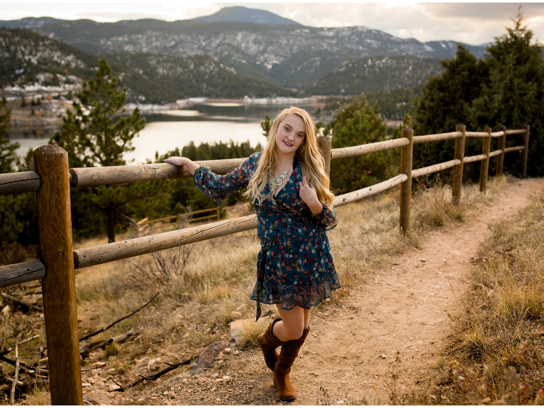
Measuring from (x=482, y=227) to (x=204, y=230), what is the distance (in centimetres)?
440

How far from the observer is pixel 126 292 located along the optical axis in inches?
220

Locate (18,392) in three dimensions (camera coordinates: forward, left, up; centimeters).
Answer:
(312, 195, -145)

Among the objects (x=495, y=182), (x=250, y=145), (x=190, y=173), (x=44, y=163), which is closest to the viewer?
(x=44, y=163)

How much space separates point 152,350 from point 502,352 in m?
2.77

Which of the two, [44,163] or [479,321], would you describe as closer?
[44,163]

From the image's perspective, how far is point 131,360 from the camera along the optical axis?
3.51 meters

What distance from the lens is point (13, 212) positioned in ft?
51.3

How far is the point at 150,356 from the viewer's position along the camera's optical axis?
3466 mm

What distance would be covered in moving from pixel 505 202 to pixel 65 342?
23.4ft

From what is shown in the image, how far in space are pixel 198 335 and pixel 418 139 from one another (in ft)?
11.7

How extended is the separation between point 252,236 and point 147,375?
5006 millimetres

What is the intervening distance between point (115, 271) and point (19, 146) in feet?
42.8

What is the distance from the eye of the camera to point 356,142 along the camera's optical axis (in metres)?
13.6

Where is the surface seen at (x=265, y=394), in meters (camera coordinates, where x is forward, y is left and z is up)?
(2.37, 0.04, -1.13)

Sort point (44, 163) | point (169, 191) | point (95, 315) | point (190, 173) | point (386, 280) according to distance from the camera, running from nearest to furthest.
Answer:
1. point (44, 163)
2. point (190, 173)
3. point (386, 280)
4. point (95, 315)
5. point (169, 191)

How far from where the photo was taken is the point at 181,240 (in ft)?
8.70

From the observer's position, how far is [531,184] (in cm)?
854

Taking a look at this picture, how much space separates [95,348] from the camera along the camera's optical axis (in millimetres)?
3885

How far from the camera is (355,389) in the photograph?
2.33 metres

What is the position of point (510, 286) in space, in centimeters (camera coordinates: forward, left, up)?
(274, -166, -57)

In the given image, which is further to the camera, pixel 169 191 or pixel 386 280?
pixel 169 191

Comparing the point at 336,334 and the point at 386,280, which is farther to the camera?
the point at 386,280
